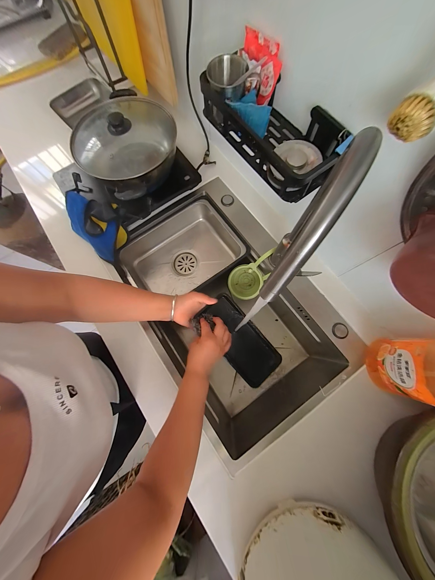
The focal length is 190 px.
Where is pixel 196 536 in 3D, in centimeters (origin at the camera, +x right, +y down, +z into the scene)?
(-9.1, 107.6, 83.6)

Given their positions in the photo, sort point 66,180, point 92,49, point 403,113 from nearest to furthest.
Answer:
1. point 403,113
2. point 66,180
3. point 92,49

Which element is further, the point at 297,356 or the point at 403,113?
the point at 297,356

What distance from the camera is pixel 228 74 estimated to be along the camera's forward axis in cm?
35.2

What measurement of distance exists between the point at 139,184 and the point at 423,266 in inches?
22.56

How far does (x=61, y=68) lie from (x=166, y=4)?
0.624 metres

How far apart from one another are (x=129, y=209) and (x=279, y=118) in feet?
1.318

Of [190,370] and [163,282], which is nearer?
[190,370]

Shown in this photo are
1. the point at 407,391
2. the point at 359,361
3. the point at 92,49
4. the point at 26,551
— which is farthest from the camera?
the point at 92,49

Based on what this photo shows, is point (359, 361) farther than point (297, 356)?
No

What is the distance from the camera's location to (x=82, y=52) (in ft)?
2.288

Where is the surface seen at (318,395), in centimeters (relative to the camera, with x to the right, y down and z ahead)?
(23.8, 25.0, 45.3)

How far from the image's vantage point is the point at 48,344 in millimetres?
255

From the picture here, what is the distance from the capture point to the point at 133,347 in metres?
0.531

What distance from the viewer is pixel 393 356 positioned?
15.42 inches

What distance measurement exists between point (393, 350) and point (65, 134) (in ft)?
6.391

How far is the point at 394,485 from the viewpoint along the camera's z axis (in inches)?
11.94

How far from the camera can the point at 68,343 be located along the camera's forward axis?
0.287 metres

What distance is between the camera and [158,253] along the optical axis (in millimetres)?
668

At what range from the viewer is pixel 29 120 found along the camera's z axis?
1.166 meters

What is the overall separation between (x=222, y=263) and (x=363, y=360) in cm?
45.5

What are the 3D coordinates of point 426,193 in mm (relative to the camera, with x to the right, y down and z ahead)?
(284, -130, 259)

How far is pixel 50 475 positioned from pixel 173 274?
50.2 cm
